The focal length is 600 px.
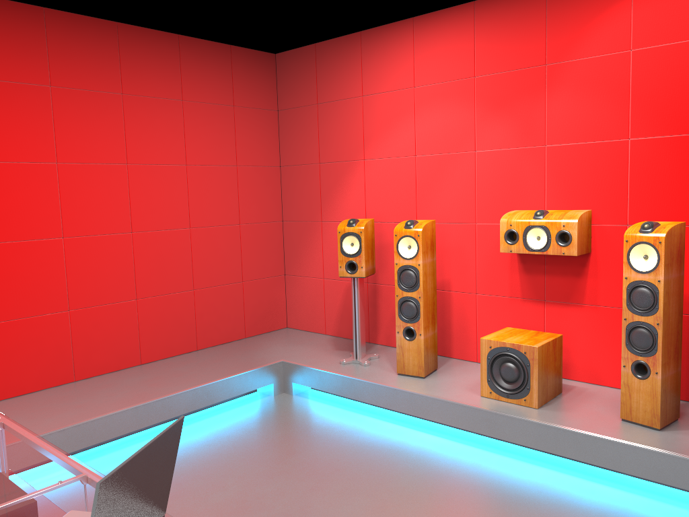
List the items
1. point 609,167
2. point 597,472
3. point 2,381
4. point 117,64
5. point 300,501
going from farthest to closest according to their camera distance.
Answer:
point 117,64 → point 2,381 → point 609,167 → point 597,472 → point 300,501

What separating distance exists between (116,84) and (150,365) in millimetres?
2065

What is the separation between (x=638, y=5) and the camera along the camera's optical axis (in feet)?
11.0

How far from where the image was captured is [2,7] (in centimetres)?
369

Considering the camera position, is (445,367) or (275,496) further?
(445,367)

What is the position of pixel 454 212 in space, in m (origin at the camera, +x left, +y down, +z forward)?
(-0.79, -0.33, 4.29)

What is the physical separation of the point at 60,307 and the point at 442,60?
314 cm

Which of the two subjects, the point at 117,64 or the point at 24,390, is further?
the point at 117,64

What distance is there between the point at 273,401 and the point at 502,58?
9.38 ft

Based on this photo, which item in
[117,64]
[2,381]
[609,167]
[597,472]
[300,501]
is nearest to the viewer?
[300,501]

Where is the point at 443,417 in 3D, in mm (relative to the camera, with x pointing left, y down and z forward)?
(-594, 948, 3571)

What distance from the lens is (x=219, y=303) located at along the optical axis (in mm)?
5022

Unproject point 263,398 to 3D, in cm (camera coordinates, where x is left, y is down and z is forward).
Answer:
(60, 104, 441)

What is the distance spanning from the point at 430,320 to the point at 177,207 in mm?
2161

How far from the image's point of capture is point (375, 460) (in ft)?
10.9

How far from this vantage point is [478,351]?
427cm

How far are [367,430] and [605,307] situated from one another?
1656 millimetres

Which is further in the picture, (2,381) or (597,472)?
(2,381)

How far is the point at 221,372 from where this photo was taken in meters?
4.25

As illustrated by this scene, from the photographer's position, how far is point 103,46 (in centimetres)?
417

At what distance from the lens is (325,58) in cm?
496

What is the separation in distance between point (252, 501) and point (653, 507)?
1886 mm

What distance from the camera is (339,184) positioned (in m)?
4.99
